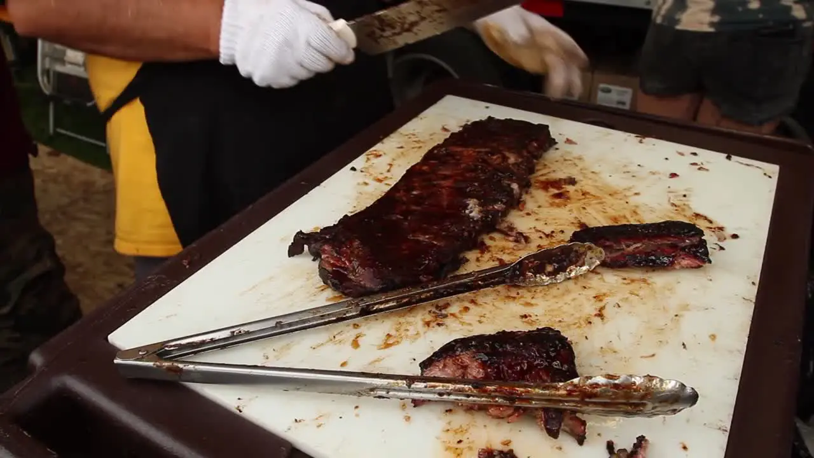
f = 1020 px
From where this photo was taken, how far away is the metal tongs at (415, 385)? Give it in inches. 27.3 inches
Is the cardboard box at (615, 87) nearer the camera than the spot at pixel (257, 48) is? no
Work out how much farther the white knit glove at (535, 48) lies from the camera than the spot at pixel (186, 228) does. Give it in inches. 6.0 inches
If I drew a straight line from the metal tongs at (415, 385) to the white knit glove at (535, 48), how long would it be? Give it in inches. 20.6 inches
the depth at the spot at pixel (123, 98)? Give it in inches. 36.6 inches
What's the distance to the spot at pixel (547, 359) from the camera position? Give it in inches. 28.0 inches
